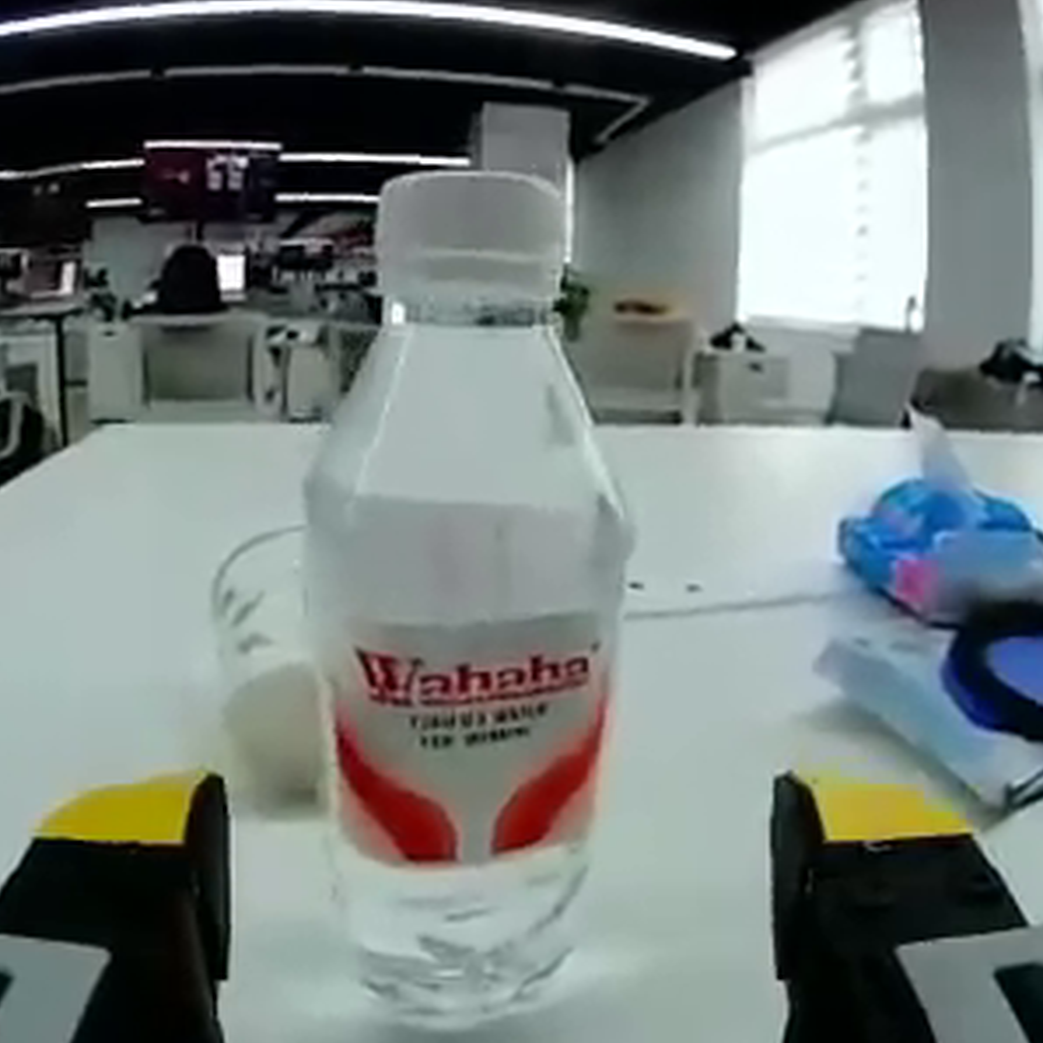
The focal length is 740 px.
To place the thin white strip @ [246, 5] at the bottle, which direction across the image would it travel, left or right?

right

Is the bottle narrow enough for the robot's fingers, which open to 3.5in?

Yep

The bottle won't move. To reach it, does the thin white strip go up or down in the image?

down

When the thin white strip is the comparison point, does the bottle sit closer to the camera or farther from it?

closer

